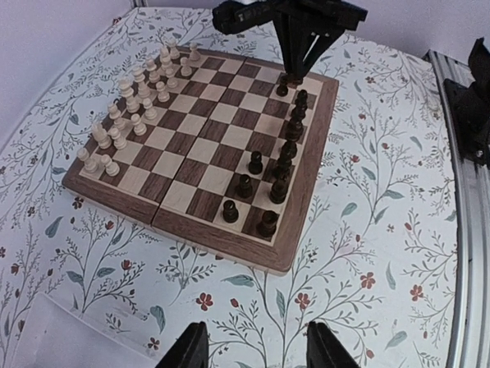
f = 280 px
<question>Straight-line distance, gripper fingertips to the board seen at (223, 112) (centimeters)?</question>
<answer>approx. 29 cm</answer>
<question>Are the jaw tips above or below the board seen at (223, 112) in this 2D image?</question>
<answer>below</answer>
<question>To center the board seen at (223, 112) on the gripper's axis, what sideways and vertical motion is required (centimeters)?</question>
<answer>left: 4 cm, up: 3 cm</answer>
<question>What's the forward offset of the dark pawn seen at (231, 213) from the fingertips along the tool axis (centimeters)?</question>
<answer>approx. 16 cm</answer>
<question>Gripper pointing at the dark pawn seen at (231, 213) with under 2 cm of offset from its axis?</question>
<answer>no</answer>
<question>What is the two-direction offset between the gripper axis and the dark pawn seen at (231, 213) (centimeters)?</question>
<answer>left: 2 cm, down: 4 cm</answer>
